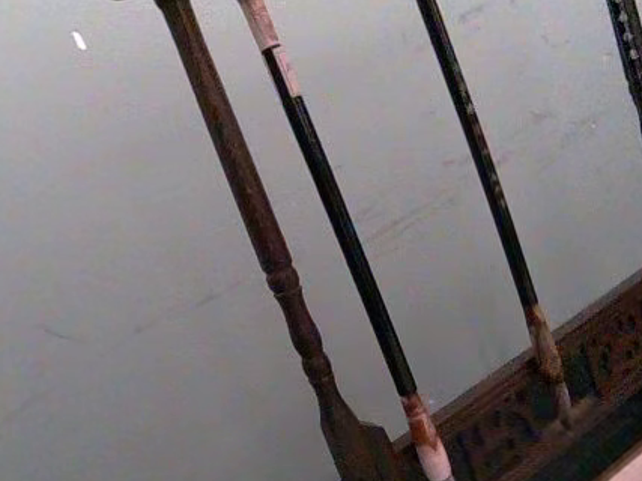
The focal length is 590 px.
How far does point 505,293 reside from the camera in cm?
49.2

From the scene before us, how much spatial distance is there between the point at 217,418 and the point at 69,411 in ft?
0.32

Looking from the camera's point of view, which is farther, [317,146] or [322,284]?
[322,284]

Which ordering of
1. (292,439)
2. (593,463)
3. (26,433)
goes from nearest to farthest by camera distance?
(593,463)
(26,433)
(292,439)

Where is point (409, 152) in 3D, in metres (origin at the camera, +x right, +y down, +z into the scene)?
(0.064, -0.064, 0.446)

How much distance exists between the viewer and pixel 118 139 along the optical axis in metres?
0.35

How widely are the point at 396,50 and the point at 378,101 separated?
3.9 cm

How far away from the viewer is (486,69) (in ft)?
1.54

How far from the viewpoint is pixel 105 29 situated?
13.67 inches

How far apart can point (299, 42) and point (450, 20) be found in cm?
12.3

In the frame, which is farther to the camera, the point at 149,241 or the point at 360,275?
the point at 149,241

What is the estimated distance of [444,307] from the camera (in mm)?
469

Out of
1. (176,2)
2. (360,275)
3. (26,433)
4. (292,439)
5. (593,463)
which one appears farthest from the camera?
(292,439)

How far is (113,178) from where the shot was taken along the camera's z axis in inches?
14.01

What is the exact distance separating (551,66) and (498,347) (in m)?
0.23

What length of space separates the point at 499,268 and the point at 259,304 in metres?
0.21

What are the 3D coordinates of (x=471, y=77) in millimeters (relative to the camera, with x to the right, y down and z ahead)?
(112, -122, 465)

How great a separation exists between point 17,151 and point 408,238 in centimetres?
27.3

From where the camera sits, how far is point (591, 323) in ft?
0.98

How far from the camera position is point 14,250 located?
0.33m

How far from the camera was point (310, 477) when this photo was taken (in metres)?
0.43

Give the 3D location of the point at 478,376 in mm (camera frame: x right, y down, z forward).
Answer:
(127, 110, 486)
